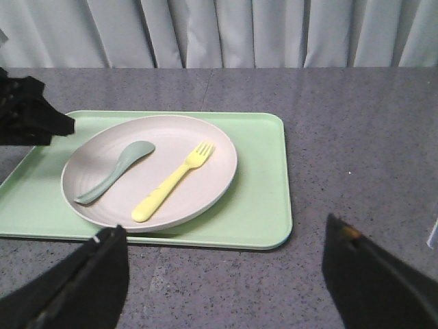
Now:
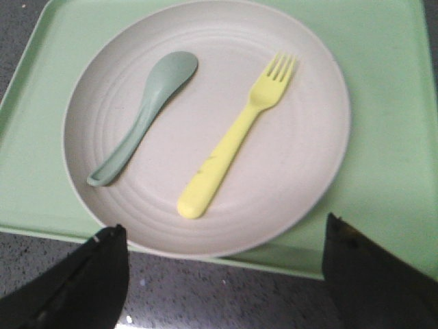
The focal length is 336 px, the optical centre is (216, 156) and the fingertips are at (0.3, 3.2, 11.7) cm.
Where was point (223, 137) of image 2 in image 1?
[166, 179]
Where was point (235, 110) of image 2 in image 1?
[175, 168]
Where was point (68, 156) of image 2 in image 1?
[64, 185]
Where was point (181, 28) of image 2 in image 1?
[146, 130]
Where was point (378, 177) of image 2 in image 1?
[255, 201]
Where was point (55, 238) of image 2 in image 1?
[40, 240]
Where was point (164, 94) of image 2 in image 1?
[131, 160]
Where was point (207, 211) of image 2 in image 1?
[151, 217]
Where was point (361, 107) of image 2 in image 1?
[249, 169]
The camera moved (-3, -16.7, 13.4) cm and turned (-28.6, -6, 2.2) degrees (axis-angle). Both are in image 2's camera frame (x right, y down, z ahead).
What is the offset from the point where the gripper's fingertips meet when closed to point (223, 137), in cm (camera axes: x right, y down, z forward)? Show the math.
Same point in image 1: (166, 179)
Lens distortion: small
Corrected for the turn = (166, 179) rotated by (28.6, 6, -2.2) degrees = (197, 4)
Disparity in y = 4 - 137 = -133 px
Pixels from centre = 4 - 156 = -152 px
Depth = (focal length * move down - pixels from centre * move ahead) / disparity = (336 * (-16.7) - (-152) * 13.4) / (-133) = (-5611.2 - (-2036.8)) / (-133) = -3574.4 / (-133) = 26.9 cm
Right of the camera = (x - centre x) * depth / focal length = (223 - 216) * 26.9 / 336 = 0.6 cm
Down from the camera = (y - centre y) * depth / focal length = (137 - 156) * 26.9 / 336 = -1.5 cm
From the fingertips = (right, down, depth) - fingertips = (0.6, -1.5, 26.9) - (0.3, 3.2, 11.7) = (0.3, -4.7, 15.2) cm
Between the fingers? no
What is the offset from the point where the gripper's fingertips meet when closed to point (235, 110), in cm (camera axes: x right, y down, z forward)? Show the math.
Same point in image 1: (175, 168)
Lens distortion: small
Corrected for the turn = (175, 168) rotated by (28.6, 6, -2.2) degrees = (206, -10)
Disparity in y = -10 - 110 = -120 px
Pixels from centre = -10 - 156 = -166 px
Depth = (focal length * move down - pixels from centre * move ahead) / disparity = (336 * (-16.7) - (-166) * 13.4) / (-120) = (-5611.2 - (-2224.4)) / (-120) = -3386.8 / (-120) = 28.2 cm
Right of the camera = (x - centre x) * depth / focal length = (235 - 216) * 28.2 / 336 = 1.6 cm
Down from the camera = (y - centre y) * depth / focal length = (110 - 156) * 28.2 / 336 = -3.9 cm
From the fingertips = (right, down, depth) - fingertips = (1.6, -3.9, 28.2) - (0.3, 3.2, 11.7) = (1.3, -7.1, 16.5) cm
Between the fingers? no
